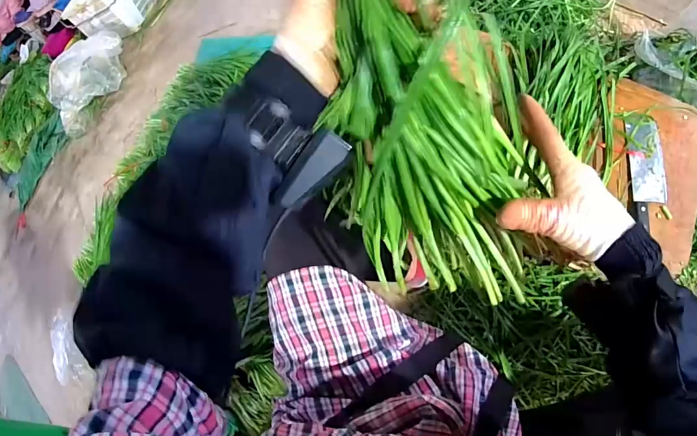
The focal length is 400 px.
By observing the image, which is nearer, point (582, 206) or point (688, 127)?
point (582, 206)

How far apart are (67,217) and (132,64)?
72.0cm

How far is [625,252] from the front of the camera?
0.822ft

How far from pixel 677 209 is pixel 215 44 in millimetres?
1457

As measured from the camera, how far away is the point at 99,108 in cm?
146.7

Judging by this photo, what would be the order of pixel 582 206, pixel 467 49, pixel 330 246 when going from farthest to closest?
pixel 467 49
pixel 330 246
pixel 582 206

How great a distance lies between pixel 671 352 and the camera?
0.207 meters

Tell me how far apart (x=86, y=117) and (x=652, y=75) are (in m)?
2.041

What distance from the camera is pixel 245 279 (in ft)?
0.961

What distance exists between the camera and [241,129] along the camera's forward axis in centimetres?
26.7

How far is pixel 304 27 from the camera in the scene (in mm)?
263

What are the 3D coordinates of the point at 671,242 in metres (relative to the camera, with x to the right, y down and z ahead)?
(0.504, 0.050, 0.484)

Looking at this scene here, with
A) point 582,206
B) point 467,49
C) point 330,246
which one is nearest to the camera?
point 582,206

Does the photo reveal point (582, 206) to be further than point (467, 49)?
No

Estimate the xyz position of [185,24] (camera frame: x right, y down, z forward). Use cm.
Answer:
(-78.7, -84.8, 158.2)

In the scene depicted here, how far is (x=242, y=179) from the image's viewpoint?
27.2cm

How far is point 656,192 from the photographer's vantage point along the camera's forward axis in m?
0.505

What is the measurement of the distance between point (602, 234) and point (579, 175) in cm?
5.3

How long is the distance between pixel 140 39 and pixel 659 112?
78.03 inches

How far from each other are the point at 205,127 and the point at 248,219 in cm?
7.1

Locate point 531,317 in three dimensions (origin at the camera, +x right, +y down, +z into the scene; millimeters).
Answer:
(350, 203, 712)

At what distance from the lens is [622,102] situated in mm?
584
